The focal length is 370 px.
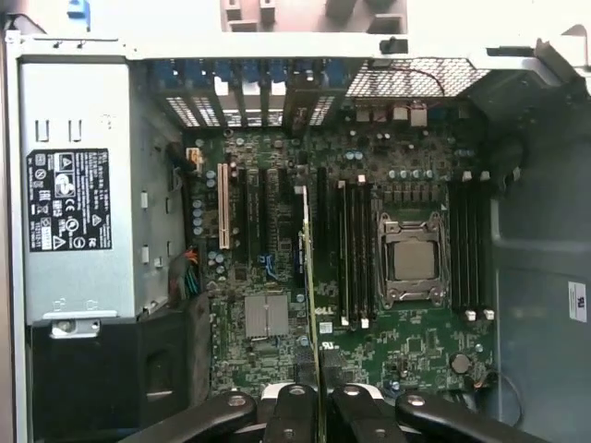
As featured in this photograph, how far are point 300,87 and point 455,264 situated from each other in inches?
10.05

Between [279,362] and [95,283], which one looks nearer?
[95,283]

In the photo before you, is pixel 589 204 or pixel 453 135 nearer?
pixel 589 204

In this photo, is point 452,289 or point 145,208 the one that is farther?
point 452,289

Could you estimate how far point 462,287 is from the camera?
0.396 metres

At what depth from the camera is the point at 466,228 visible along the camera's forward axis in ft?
1.307

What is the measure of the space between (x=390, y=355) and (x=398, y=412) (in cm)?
30.9

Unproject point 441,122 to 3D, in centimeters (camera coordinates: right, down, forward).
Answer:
(16.2, -11.4, 39.8)

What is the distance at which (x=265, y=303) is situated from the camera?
0.375m

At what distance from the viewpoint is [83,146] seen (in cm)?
22.9

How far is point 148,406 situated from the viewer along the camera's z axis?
235mm

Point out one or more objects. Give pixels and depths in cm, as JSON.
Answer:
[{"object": "motherboard", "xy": [415, 351], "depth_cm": 39.4}, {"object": "CPU socket", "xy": [413, 260], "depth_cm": 38.7}]

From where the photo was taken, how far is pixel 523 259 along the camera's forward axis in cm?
35.4

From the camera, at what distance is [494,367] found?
1.308ft

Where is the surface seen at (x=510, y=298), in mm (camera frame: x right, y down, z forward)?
(223, 74, 374)

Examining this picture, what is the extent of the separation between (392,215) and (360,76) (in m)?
0.154

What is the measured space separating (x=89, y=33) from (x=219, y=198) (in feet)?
0.573

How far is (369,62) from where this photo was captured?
0.258 m
